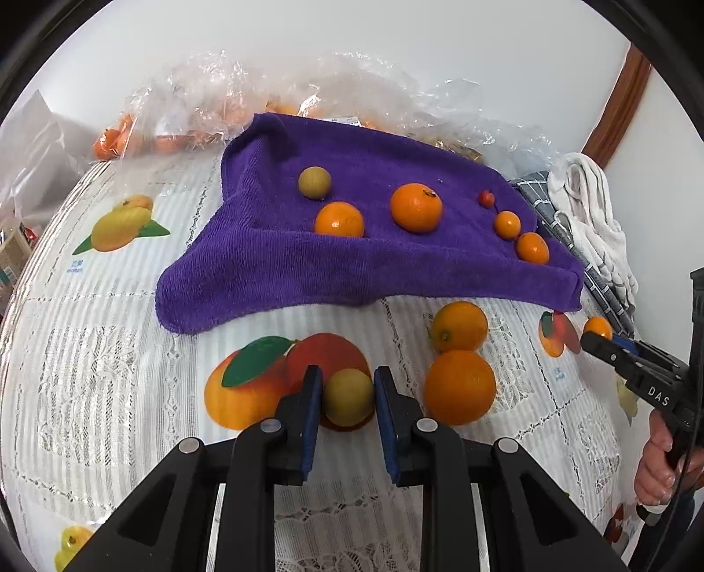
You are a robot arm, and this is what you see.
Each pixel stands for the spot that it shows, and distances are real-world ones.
Query: Checking: how far is the spot at pixel <379, 97> from the spot at pixel <419, 326>?
Result: 30.4 centimeters
Query: Estimate the real-world distance between the spot at pixel <136, 317> and the spot at pixel <389, 157>.
Result: 29.9 centimeters
Query: The spot at pixel <355, 73> and the spot at pixel <136, 317>: which is further from the camera?
Result: the spot at pixel <355, 73>
Query: What's the range from the camera to the spot at pixel <199, 357>?
Result: 11.7 centimeters
Query: For this image, determine the depth of the spot at pixel <389, 157>.
Result: 28.6 centimeters
Query: Estimate the camera's range to the spot at pixel <419, 326>.
Result: 16.3 centimeters
Query: Distance between the spot at pixel <138, 360> and the spot at pixel <199, 357> please
Result: 3.5 centimeters
